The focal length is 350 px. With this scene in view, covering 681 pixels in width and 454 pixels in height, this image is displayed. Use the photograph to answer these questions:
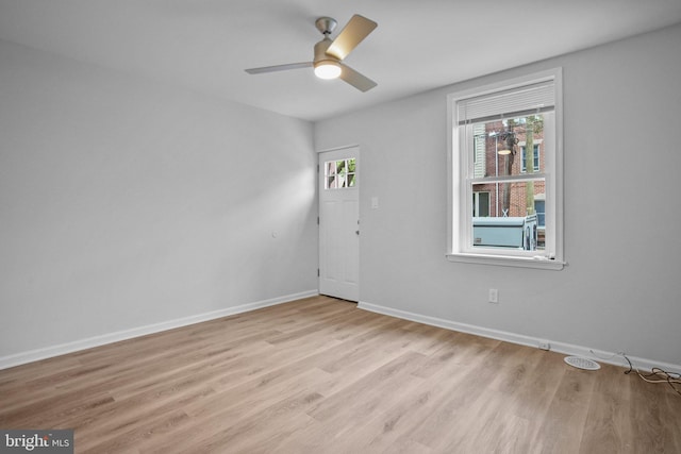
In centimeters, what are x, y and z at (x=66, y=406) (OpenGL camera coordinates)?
(-169, -111, -215)

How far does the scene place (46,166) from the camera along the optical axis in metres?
2.90

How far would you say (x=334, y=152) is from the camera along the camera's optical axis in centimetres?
493

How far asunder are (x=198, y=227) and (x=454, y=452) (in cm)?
322

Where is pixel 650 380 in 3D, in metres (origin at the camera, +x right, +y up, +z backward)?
(2.17, -1.07, -2.45)

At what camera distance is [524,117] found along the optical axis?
3.24 m

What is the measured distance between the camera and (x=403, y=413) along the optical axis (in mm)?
2061

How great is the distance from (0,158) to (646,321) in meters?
5.07

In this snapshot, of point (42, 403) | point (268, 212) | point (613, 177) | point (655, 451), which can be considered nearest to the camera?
point (655, 451)

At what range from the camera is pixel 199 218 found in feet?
12.7

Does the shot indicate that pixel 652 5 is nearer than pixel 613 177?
Yes

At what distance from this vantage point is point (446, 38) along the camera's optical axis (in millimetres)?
2662

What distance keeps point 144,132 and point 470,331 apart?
379 cm

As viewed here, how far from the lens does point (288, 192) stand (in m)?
4.78

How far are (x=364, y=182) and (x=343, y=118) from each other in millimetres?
959

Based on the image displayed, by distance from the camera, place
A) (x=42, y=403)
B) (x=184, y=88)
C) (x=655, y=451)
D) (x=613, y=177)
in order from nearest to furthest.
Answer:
1. (x=655, y=451)
2. (x=42, y=403)
3. (x=613, y=177)
4. (x=184, y=88)

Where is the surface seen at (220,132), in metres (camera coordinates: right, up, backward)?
(-1.38, 1.09, -4.03)

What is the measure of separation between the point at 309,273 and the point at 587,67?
3.87 meters

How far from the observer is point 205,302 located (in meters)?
3.93

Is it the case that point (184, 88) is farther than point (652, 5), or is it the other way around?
point (184, 88)

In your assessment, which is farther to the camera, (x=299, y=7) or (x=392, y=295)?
(x=392, y=295)

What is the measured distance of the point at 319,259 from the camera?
518 centimetres

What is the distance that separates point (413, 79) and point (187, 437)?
3.40 m
